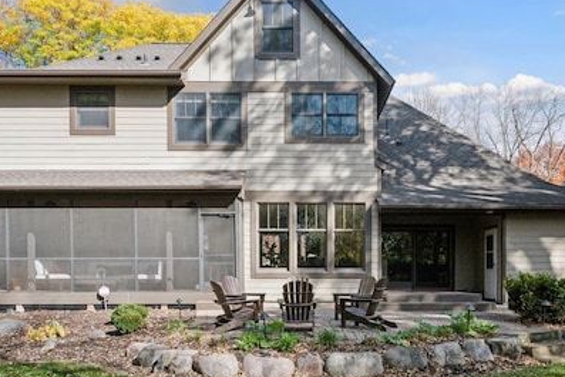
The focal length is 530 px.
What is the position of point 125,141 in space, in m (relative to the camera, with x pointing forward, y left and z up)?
(13.23, 3.95, 1.19)

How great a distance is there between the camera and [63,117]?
1316 cm

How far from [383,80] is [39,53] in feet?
56.1

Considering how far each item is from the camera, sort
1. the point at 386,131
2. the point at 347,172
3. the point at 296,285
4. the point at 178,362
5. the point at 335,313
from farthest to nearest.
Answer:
1. the point at 386,131
2. the point at 347,172
3. the point at 335,313
4. the point at 296,285
5. the point at 178,362

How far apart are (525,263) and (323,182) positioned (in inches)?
215

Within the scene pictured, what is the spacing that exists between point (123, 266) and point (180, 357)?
607 cm

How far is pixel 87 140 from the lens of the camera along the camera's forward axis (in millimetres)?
13201

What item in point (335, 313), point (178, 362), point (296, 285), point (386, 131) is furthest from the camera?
point (386, 131)

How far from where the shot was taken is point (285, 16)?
13.3 m

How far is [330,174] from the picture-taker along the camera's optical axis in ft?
44.0

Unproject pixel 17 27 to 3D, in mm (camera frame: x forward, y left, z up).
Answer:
(22706, 11557, 7024)

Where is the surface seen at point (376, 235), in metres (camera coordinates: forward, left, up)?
(13.40, -2.37, -1.18)

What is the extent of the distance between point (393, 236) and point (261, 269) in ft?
14.1

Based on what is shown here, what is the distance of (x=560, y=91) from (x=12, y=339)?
3480 centimetres

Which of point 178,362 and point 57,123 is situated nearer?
point 178,362

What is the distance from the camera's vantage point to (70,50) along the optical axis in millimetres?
23935

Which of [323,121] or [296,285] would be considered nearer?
[296,285]

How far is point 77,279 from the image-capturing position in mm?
12731

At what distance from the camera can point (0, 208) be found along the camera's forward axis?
12.6 meters

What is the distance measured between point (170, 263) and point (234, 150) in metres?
3.22

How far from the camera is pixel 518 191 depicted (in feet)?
47.4

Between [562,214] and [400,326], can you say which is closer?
[400,326]

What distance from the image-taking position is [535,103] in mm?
34567
